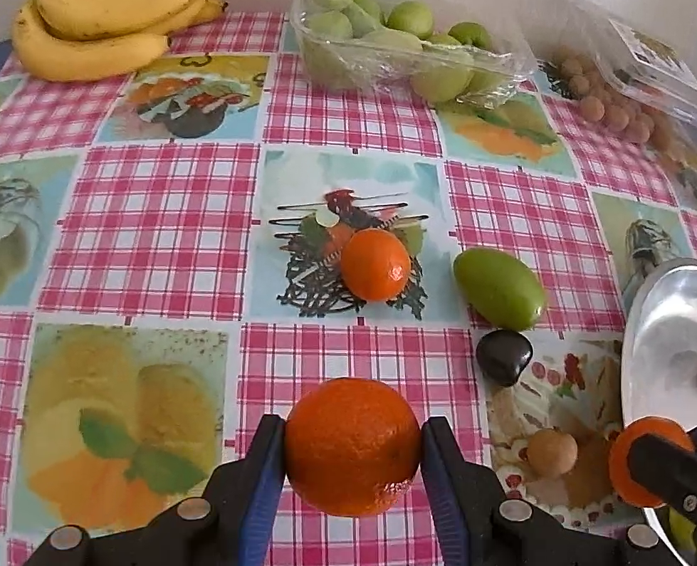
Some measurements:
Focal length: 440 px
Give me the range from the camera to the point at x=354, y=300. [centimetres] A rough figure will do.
About 24 centimetres from the camera.
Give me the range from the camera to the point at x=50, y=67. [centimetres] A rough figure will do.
About 28 centimetres from the camera.
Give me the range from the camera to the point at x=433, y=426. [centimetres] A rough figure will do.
About 11 centimetres from the camera.
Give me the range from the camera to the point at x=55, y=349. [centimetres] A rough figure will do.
About 20 centimetres from the camera.
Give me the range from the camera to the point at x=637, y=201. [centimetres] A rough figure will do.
About 32 centimetres from the camera.
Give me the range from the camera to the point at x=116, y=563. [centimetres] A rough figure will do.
About 6 centimetres from the camera.
